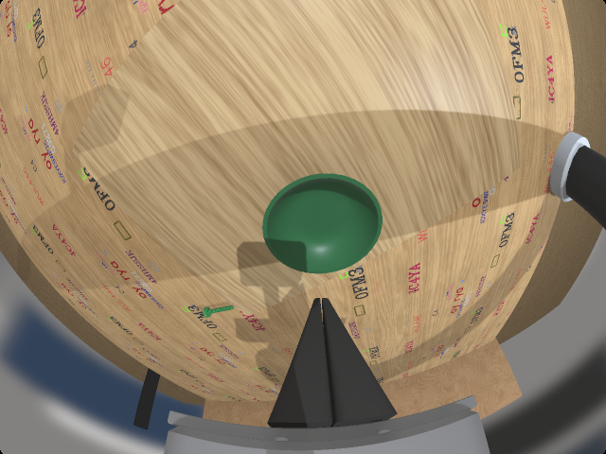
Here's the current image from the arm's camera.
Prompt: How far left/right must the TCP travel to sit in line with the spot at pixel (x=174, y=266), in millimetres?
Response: About 140 millimetres to the left.

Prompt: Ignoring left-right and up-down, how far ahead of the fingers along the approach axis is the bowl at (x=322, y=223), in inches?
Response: Approx. 3.0 inches.

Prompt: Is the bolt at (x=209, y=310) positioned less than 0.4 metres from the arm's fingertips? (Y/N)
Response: Y

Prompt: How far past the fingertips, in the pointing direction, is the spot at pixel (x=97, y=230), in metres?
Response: About 0.074 metres along the axis.

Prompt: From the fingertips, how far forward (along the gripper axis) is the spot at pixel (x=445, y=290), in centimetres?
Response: 8.9 centimetres more.

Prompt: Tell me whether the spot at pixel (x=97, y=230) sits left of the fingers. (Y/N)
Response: Y

